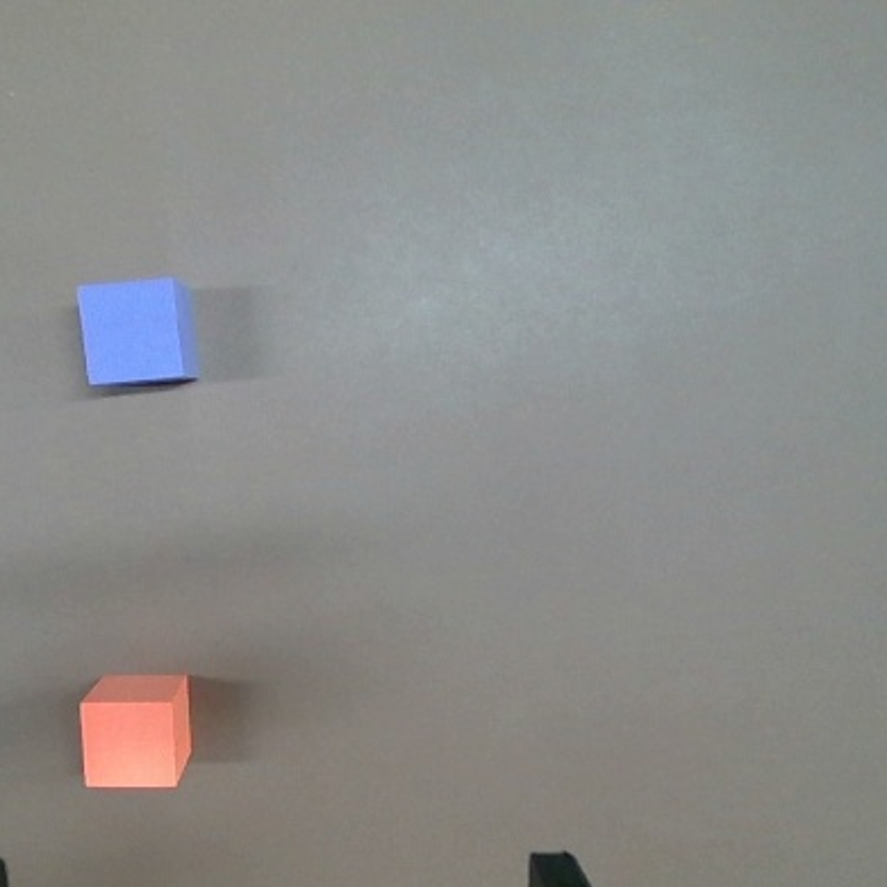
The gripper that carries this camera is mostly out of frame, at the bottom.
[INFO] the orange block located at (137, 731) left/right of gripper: left
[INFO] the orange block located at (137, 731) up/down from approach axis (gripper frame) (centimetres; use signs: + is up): -11
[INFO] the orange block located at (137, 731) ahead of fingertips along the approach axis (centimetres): 41
